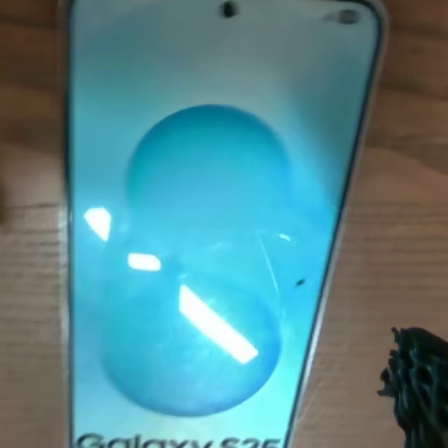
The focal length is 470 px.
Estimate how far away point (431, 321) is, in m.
0.143
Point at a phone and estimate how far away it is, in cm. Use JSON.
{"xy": [221, 65], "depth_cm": 10.2}
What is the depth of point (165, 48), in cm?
10.0
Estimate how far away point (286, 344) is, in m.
0.132
